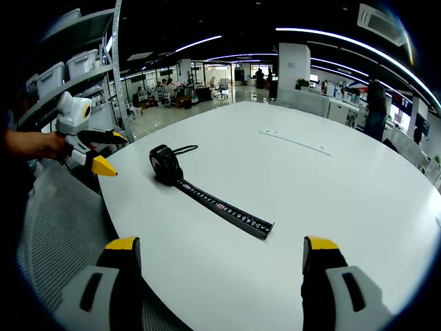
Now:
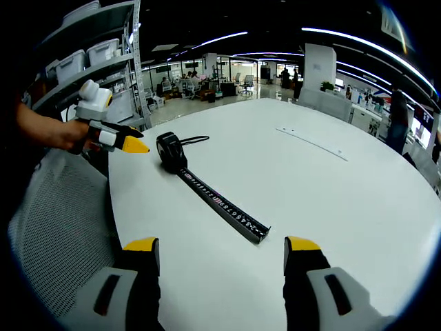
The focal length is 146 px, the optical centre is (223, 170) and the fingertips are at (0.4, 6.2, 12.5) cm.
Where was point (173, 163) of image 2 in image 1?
[170, 175]
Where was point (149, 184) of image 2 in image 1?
[148, 198]
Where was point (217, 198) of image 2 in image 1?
[220, 204]
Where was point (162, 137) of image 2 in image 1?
[156, 150]
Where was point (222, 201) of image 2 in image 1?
[225, 206]
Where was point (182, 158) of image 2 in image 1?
[177, 170]
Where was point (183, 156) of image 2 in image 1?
[179, 168]
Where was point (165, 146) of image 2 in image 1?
[160, 159]
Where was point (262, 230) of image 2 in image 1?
[267, 227]
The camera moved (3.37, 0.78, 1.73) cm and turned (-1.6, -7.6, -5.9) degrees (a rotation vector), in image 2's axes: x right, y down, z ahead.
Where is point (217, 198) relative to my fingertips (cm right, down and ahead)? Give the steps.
Same point in image 1: (220, 204)
Lens distortion: small
Without the rotation = (220, 204) rotated by (1.6, 7.6, 5.9) degrees = (236, 200)
Shift in x = 236 − 217 = 19 px
Pixels from centre = 236 − 223 = 13 px
Depth = (focal length × move right − pixels from centre × move ahead) / shift = (146 × 3.37 − 13 × 1.73) / 19 = (492.02 − 22.49) / 19 = 469.53 / 19 = 24.7 cm
Right of the camera = (x − centre x) × depth / focal length = (217 − 223) × 24.7 / 146 = -1.0 cm
Down from the camera = (y − centre y) × depth / focal length = (198 − 170) × 24.7 / 146 = 4.7 cm
Offset = (right, down, depth) − fingertips = (-1.0, 4.7, 24.7) − (0.4, 6.2, 12.5) = (-1.4, -1.5, 12.2) cm
Would the fingertips close on that exact spot? no
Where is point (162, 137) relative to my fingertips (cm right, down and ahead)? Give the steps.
Same point in image 1: (156, 150)
Lens distortion: small
Without the rotation = (156, 150) rotated by (1.6, 7.6, 5.9) degrees = (180, 141)
Shift in x = 180 − 162 = 18 px
Pixels from centre = 180 − 223 = -43 px
Depth = (focal length × move right − pixels from centre × move ahead) / shift = (146 × 3.37 − (-43) × 1.73) / 18 = (492.02 − (-74.39)) / 18 = 566.41 / 18 = 31.5 cm
Right of the camera ≈ -14.1 cm
Down from the camera ≈ -7.8 cm
Offset = (right, down, depth) − fingertips = (-14.1, -7.8, 31.5) − (0.4, 6.2, 12.5) = (-14.5, -14.0, 19.0) cm
Would the fingertips close on that exact spot? no
